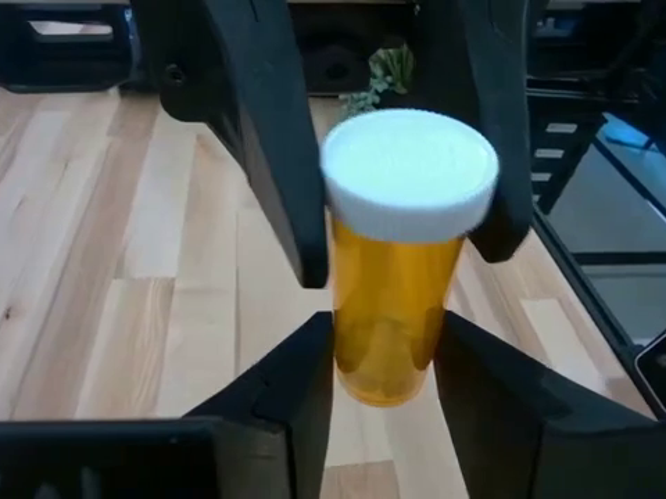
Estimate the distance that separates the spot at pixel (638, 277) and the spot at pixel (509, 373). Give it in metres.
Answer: 1.990 metres
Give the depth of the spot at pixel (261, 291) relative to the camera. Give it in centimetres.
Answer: 33.8 centimetres
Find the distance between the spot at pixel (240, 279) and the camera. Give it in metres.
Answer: 0.344 metres
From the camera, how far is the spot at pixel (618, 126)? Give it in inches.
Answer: 104.4 inches
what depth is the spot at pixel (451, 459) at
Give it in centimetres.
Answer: 26.2 centimetres
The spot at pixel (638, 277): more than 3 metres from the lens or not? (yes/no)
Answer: no
